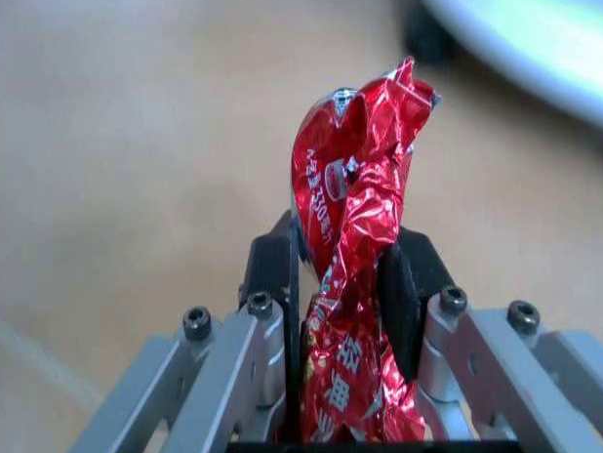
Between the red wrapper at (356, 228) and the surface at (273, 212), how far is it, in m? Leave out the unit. 0.135
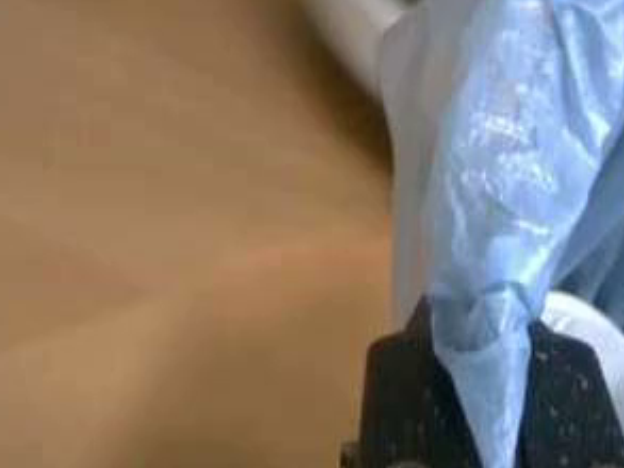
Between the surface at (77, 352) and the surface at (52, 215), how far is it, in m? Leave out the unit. 0.088
